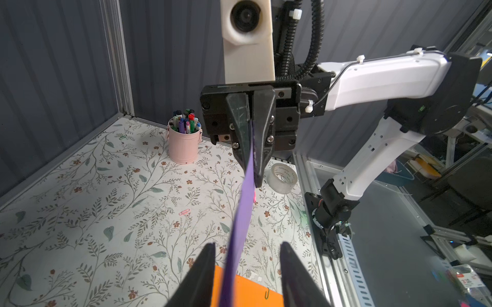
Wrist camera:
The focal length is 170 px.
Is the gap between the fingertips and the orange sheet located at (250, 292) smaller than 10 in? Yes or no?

no

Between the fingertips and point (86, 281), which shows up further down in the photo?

point (86, 281)

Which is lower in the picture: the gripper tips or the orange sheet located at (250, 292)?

the orange sheet located at (250, 292)

